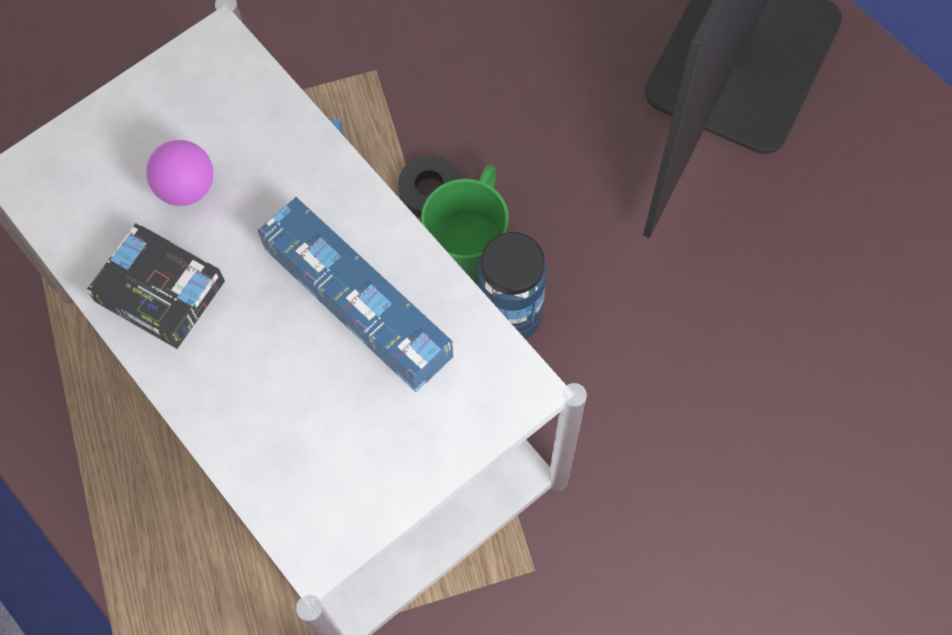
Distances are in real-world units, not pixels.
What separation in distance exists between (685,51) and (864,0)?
93.2cm

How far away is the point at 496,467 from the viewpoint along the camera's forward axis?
1359 mm

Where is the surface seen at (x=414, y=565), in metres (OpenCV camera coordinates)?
(-0.061, 0.244, 1.324)

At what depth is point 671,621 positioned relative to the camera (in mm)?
1319

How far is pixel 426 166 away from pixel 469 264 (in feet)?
0.508

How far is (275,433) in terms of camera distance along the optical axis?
109.4cm

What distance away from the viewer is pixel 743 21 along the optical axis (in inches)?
51.12

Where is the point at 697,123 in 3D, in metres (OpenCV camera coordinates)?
(0.218, -0.191, 1.319)

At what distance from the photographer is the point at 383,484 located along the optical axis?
1.077m

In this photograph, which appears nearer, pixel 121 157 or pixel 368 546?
pixel 368 546

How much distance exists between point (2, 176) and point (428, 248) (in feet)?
1.258

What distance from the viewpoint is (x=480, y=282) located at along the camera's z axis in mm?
1321

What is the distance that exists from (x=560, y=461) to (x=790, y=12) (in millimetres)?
642

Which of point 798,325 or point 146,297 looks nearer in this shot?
point 146,297

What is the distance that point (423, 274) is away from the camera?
1144 mm

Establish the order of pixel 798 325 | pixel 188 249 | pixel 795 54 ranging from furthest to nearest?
pixel 795 54, pixel 798 325, pixel 188 249

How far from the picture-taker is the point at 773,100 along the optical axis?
4.982 ft

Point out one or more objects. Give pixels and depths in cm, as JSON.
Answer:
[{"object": "jar", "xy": [515, 279], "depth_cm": 129.4}, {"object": "ball", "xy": [179, 173], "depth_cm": 112.2}]
